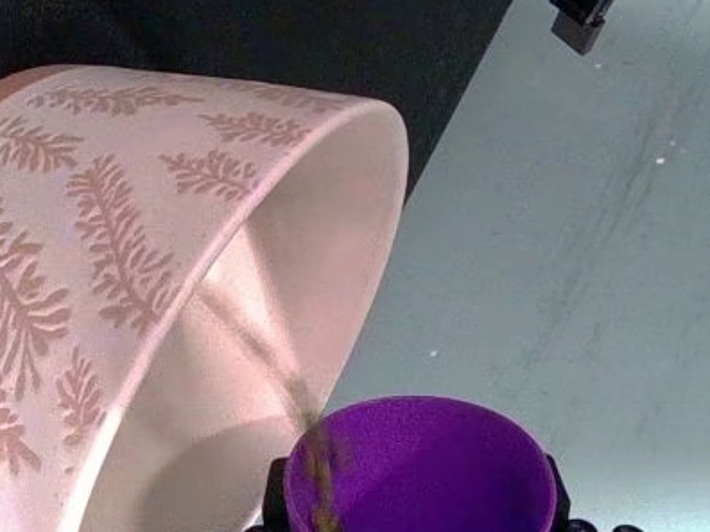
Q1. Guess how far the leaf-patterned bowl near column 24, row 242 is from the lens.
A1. 0.118 m.

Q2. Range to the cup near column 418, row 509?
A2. 0.168 m.

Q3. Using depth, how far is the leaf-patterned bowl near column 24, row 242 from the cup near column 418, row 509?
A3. 0.106 m.

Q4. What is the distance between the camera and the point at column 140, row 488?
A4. 0.198 m.

